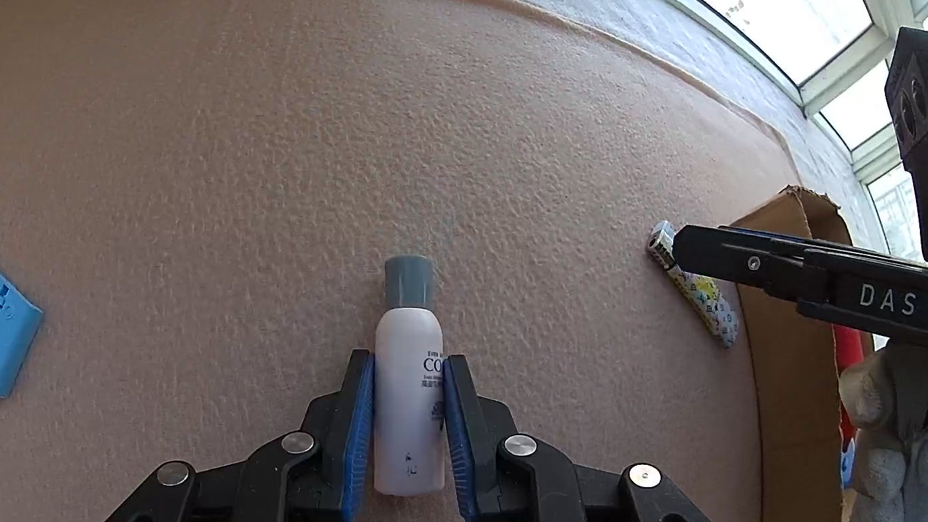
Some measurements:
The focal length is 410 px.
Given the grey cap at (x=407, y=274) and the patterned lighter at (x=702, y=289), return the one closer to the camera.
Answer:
The grey cap.
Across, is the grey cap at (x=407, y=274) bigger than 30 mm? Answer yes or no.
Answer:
No.
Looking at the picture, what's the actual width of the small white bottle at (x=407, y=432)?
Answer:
19 mm.
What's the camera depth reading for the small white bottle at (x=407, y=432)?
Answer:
106 mm.
